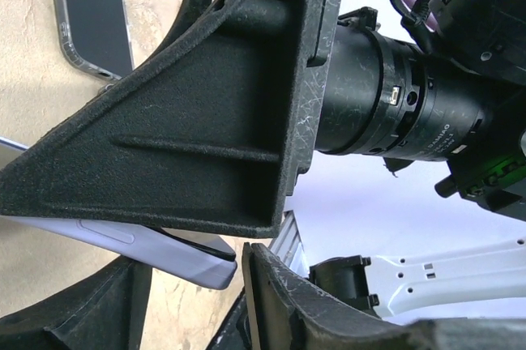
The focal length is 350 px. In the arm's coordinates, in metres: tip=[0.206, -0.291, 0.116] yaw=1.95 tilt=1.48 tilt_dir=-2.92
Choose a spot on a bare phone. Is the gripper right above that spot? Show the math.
Bare phone: pixel (91, 14)
Spot straight below the gripper: (30, 287)
Gap right in the image ≈ -0.027 m (measured parallel to the ground, though from here the point appears right of the landing spot)
Gap up in the image ≈ 0.210 m
Image right, in the arm's axes = (cos(yaw), sin(yaw)) = (cos(1.95), sin(1.95)) = (-0.370, 0.929)
Image up, in the arm's axes = (-sin(yaw), cos(yaw)) = (-0.929, -0.370)
Move = gap right × image right + gap up × image up = -0.027 × (-0.370, 0.929) + 0.210 × (-0.929, -0.370) = (-0.185, -0.103) m
New position = tip + move = (0.206, -0.291) + (-0.185, -0.103) = (0.021, -0.394) m
Distance to move = √((-0.185)² + (-0.103)²) = 0.212 m
Lined up (within 0.02 m)? 0.212 ≥ 0.02, so no
